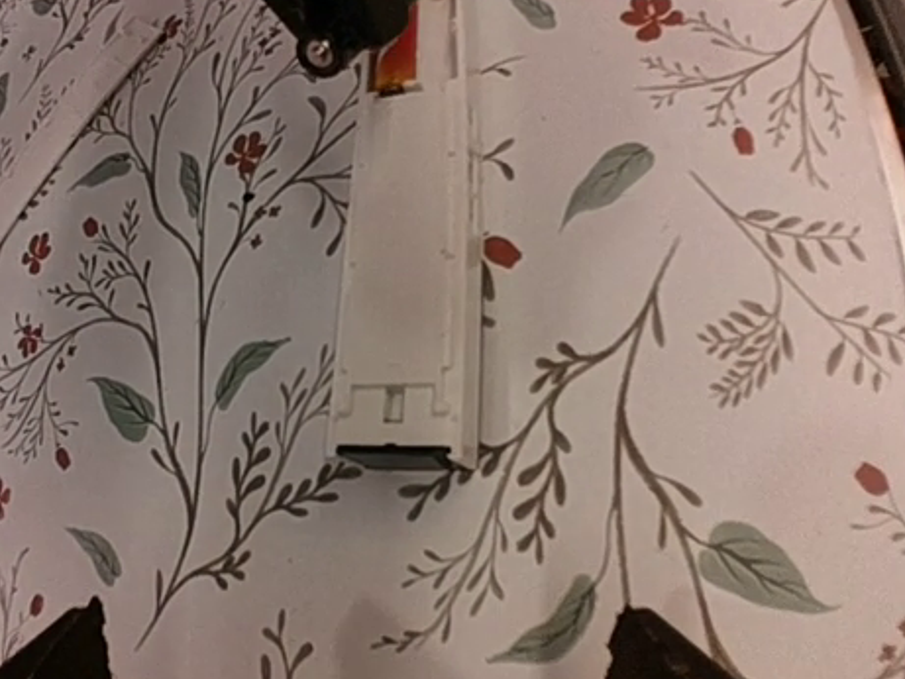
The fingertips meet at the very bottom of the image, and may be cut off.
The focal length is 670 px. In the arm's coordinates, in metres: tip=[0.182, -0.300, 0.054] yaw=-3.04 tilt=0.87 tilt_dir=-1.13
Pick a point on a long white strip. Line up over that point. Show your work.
Long white strip: at (122, 53)
Going straight down, the gripper lands at: (446, 618)
Offset right in the picture ≈ -0.125 m
Offset up in the picture ≈ 0.206 m
Picture right, in the arm's axes = (cos(yaw), sin(yaw)) = (cos(-3.04), sin(-3.04)) = (-0.995, -0.101)
Picture up, in the arm's axes = (-sin(yaw), cos(yaw)) = (0.101, -0.995)
Move = offset right * picture right + offset up * picture up = -0.125 * (-0.995, -0.101) + 0.206 * (0.101, -0.995) = (0.145, -0.192) m
Target = tip + move = (0.182, -0.300) + (0.145, -0.192) = (0.327, -0.492) m
Length of the move = sqrt(0.145^2 + (-0.192)^2) = 0.241 m
Lined up already (within 0.02 m)? 0.241 >= 0.02, so no
